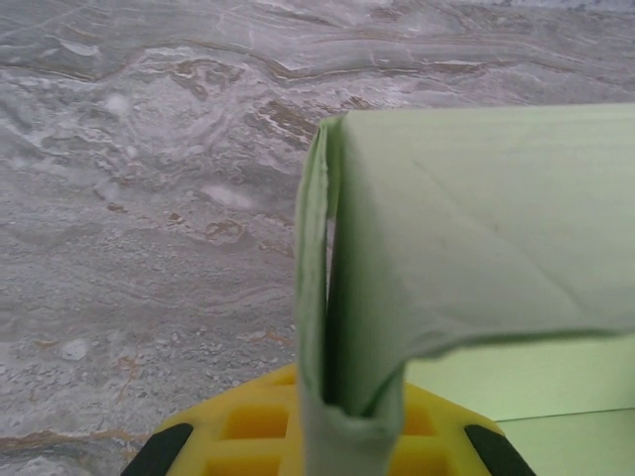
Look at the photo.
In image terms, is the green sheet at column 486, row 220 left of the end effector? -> No
